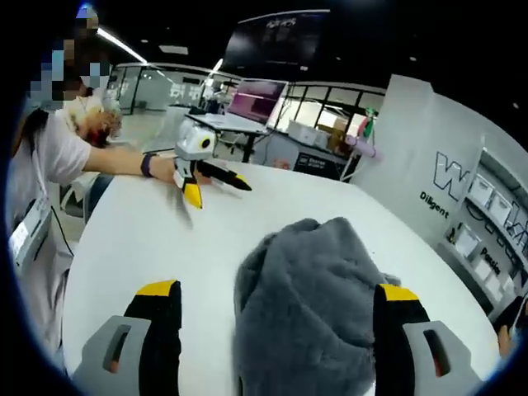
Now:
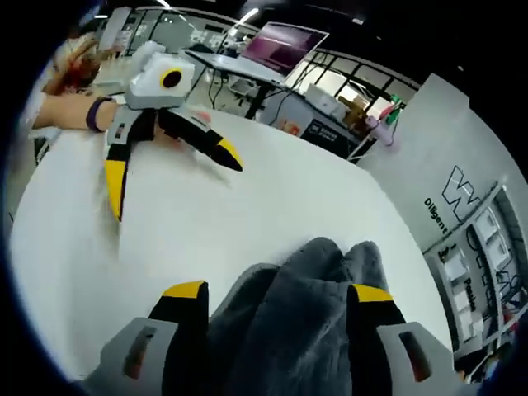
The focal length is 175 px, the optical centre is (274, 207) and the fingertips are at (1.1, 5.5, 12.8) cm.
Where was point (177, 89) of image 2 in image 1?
[208, 148]
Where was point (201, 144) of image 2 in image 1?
[226, 179]
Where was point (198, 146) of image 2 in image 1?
[224, 180]
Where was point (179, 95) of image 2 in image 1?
[209, 151]
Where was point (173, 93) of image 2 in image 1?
[206, 151]
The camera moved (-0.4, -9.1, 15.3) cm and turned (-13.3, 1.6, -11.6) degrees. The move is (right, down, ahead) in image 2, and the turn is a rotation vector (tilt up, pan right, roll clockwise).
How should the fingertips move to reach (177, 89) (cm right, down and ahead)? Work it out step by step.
In image 1: (208, 148)
Lens distortion: too large to triangulate
Depth by eye ≈ 14.1 cm
Right of the camera ≈ -11.0 cm
Down from the camera ≈ -13.3 cm
From the fingertips = (right, down, depth) − fingertips = (-11.0, -13.3, 14.1) − (1.1, 5.5, 12.8) = (-12.1, -18.8, 1.3) cm
If I closed now, would that point be between the fingertips? no
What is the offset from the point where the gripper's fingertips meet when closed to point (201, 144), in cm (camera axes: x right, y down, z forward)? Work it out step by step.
In image 1: (226, 179)
Lens distortion: too large to triangulate
Depth by eye ≈ 19.8 cm
Right of the camera ≈ -9.3 cm
Down from the camera ≈ -7.9 cm
From the fingertips = (right, down, depth) − fingertips = (-9.3, -7.9, 19.8) − (1.1, 5.5, 12.8) = (-10.4, -13.4, 7.0) cm
If I closed now, would that point be between the fingertips? no
